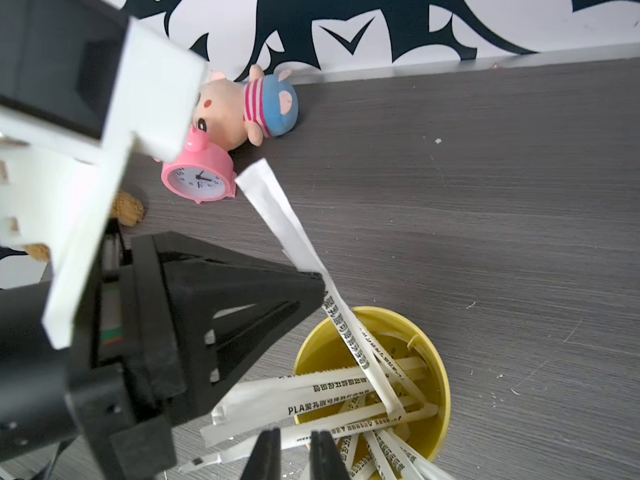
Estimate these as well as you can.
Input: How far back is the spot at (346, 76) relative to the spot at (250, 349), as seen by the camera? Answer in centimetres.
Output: roughly 39.9 cm
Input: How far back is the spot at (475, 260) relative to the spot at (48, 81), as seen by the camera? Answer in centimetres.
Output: roughly 31.5 cm
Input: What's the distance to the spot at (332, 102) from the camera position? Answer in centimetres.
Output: roughly 54.2 cm
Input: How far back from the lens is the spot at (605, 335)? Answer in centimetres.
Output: roughly 33.0 cm
